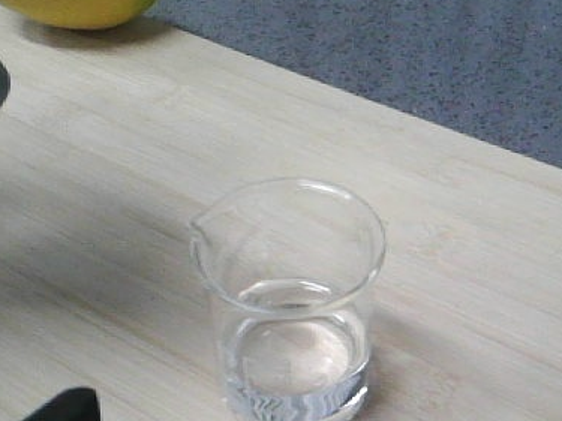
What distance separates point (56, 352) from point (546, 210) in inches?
7.17

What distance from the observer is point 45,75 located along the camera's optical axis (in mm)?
356

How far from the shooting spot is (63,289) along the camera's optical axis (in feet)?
0.845

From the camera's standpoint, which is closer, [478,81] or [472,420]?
[472,420]

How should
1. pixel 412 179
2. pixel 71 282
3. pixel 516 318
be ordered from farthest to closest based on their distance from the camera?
1. pixel 412 179
2. pixel 71 282
3. pixel 516 318

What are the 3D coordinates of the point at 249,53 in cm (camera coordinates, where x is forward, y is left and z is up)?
(40.4, 1.6, 8.5)

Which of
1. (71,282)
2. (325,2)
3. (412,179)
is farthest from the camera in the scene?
(325,2)

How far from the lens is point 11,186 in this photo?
11.79 inches

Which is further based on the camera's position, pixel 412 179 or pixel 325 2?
pixel 325 2

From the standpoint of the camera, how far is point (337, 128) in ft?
1.053

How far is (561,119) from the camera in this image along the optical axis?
351 mm

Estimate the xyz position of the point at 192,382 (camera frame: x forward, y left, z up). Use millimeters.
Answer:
(226, 27, -53)

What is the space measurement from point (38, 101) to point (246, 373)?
0.190m

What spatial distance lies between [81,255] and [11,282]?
0.078 feet

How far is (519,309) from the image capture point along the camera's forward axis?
241 millimetres

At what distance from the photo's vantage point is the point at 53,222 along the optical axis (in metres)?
0.283

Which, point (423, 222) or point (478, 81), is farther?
point (478, 81)

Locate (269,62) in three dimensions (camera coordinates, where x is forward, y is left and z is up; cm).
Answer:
(39.7, 0.6, 7.9)

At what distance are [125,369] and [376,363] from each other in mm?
78

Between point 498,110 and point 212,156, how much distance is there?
14.7 cm

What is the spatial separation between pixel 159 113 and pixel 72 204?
0.064 metres

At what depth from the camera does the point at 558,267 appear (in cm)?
25.4

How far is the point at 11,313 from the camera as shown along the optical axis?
9.86 inches
